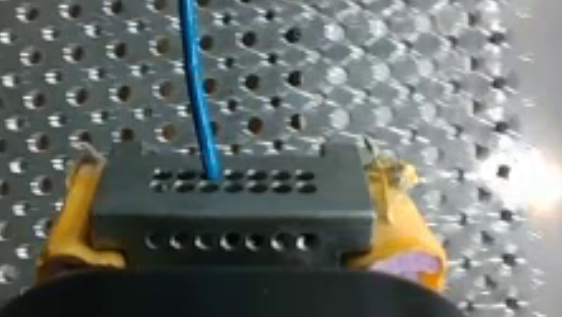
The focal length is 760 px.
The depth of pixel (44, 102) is 353 mm.
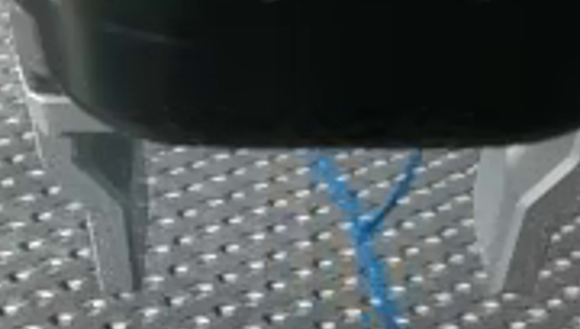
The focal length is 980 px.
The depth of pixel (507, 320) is 410 mm.
